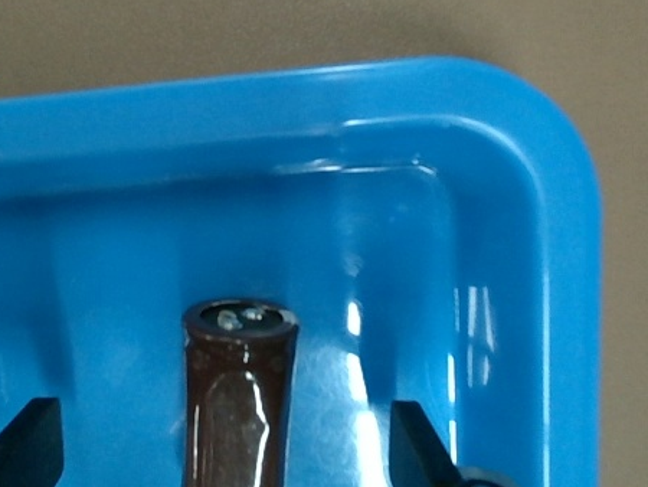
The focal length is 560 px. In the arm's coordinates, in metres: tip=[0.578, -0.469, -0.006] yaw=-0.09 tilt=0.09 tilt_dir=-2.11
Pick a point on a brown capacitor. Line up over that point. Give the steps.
Brown capacitor: pixel (235, 437)
Going straight down, the gripper lands at: (225, 430)
Gap right in the image ≈ 0.006 m
Gap up in the image ≈ 0.016 m
Image right, in the arm's axes = (cos(yaw), sin(yaw)) = (cos(-0.09), sin(-0.09)) = (0.996, -0.090)
Image up, in the arm's axes = (-sin(yaw), cos(yaw)) = (0.090, 0.996)
Move = gap right * image right + gap up * image up = 0.006 * (0.996, -0.090) + 0.016 * (0.090, 0.996) = (0.007, 0.015) m
New position = tip + move = (0.578, -0.469) + (0.007, 0.015) = (0.585, -0.454) m
Length of the move = sqrt(0.007^2 + 0.015^2) = 0.017 m
Lined up to begin with (within 0.02 m)? 0.017 < 0.02, so yes
